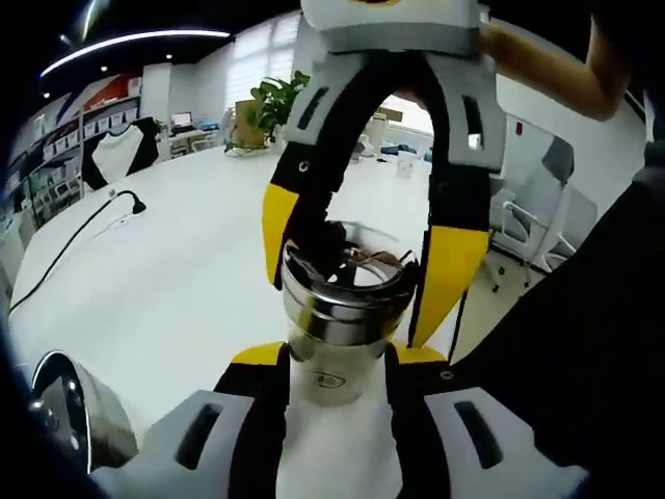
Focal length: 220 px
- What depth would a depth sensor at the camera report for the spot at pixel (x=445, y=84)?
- 6 centimetres
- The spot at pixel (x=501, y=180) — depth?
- 6 centimetres
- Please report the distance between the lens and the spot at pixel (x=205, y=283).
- 21 centimetres
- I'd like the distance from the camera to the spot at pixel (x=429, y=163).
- 101 centimetres
